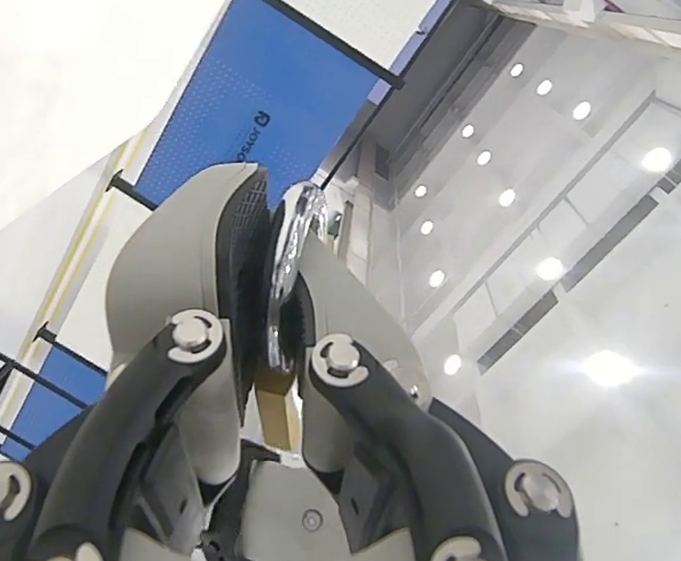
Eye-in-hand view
What is the Euclidean distance between the spot at (621, 400) and the spot at (510, 303) in metres?
2.41 m.
How far away from the viewer does the spot at (621, 400) sit in metres?
8.69 m.
Is it the case that the spot at (36, 208) is closer to the camera than the spot at (596, 243)?
Yes.
Depth reading at the spot at (470, 332) in metres?
10.60 m.
Is the spot at (636, 521) in excess of 20 m from the lens?
No.
